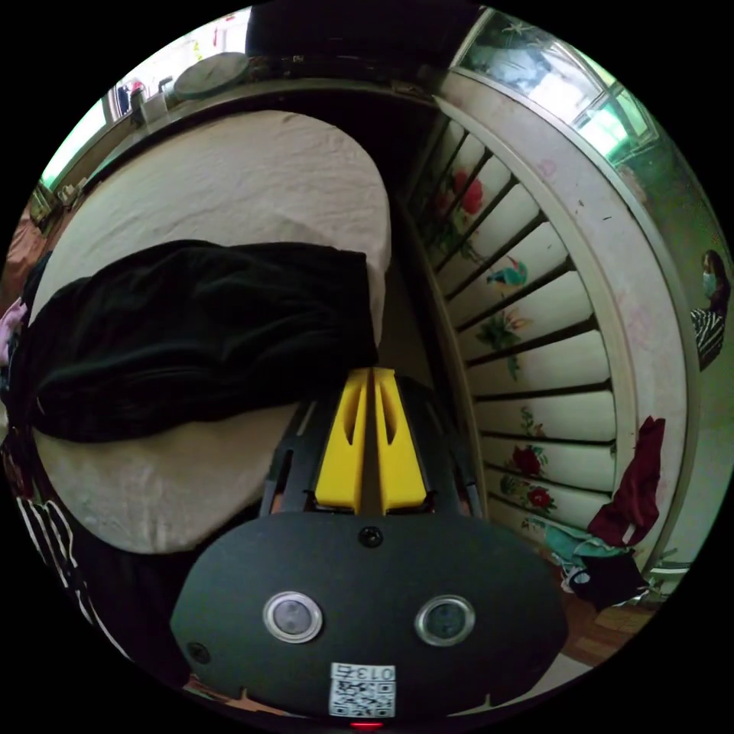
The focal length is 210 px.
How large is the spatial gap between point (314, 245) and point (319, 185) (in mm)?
142

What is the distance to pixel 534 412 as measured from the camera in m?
0.479

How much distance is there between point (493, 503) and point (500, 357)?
0.591 metres

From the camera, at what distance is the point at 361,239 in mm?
242

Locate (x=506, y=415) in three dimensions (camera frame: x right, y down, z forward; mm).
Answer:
(437, 135, 588)

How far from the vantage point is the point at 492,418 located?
2.154 feet

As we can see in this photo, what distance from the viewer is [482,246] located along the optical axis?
52.6 cm

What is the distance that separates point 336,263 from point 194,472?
0.273 metres

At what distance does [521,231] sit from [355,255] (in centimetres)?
48.8

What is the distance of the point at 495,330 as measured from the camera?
576 mm

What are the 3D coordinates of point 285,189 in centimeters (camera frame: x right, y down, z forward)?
(-12.4, -27.4, 23.5)

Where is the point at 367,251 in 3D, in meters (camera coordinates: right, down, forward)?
(-0.002, -0.149, 0.240)

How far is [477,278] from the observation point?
0.593m

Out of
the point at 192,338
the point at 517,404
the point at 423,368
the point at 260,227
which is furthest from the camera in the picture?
the point at 423,368

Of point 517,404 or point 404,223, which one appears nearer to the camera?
point 517,404

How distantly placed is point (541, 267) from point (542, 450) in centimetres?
47.9

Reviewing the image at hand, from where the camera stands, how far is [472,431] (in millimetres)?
750

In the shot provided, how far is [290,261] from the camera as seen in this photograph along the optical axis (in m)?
0.209

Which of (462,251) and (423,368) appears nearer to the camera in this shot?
(462,251)

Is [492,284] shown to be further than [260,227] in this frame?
Yes

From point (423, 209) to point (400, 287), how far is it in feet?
1.428

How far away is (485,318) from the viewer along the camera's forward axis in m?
0.609

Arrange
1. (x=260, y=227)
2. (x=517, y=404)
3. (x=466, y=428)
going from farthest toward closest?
(x=466, y=428) > (x=517, y=404) > (x=260, y=227)
